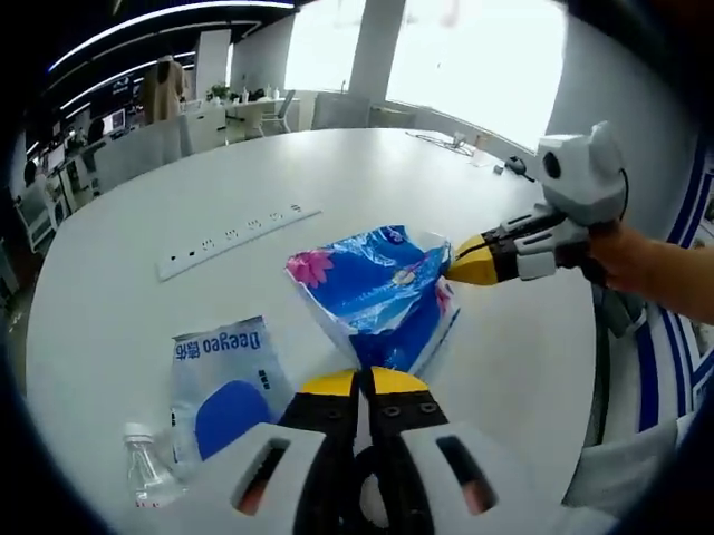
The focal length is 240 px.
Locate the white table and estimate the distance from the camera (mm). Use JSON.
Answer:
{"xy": [335, 167], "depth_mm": 576}

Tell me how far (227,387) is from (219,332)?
0.169ft

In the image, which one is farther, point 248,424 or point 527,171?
point 527,171

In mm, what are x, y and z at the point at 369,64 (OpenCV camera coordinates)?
(76, -2409, 2038)

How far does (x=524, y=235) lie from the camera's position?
15.7 centimetres

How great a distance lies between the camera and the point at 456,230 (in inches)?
17.19

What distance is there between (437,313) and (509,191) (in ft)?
2.851

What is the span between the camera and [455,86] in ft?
5.497

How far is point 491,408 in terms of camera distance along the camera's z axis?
0.614ft

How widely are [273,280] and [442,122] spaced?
2392 mm

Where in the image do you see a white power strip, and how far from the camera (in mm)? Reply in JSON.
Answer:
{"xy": [234, 237], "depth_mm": 316}

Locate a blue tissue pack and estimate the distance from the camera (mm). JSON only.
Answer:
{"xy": [379, 284], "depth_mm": 156}

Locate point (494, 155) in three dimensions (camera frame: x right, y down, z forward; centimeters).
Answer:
(122.5, -102.6, 176.8)

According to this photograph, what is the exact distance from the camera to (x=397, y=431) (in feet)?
0.194

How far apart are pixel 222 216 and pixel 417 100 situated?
2508 mm

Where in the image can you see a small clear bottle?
(145, 463)

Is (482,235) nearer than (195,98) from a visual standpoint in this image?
Yes

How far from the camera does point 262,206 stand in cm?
39.0

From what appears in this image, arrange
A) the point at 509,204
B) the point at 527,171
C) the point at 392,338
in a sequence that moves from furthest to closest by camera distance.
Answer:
the point at 527,171 → the point at 509,204 → the point at 392,338

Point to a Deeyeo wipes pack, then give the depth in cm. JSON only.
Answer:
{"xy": [223, 373], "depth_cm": 16.3}

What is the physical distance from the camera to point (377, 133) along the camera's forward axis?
106.1 centimetres

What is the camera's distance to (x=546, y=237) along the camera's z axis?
0.138m
